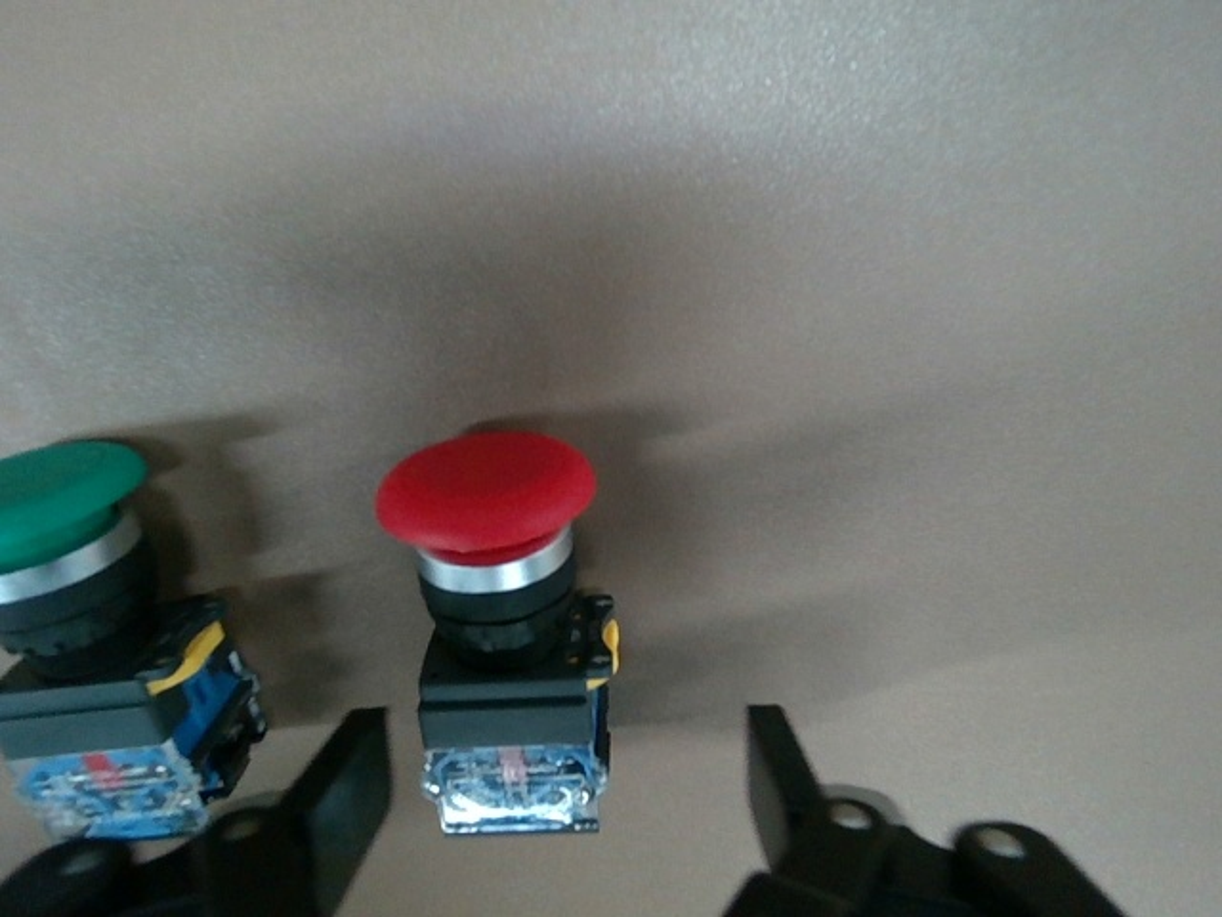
Prompt: If this camera image were flipped horizontally twice, which side of the green-capped button at (62,491) would the red cap at (478,497) be on: left or right?
Response: Right.

Prompt: Pushing the green-capped button at (62,491) over toward the red cap at (478,497): left or right, camera view?
Response: Right.

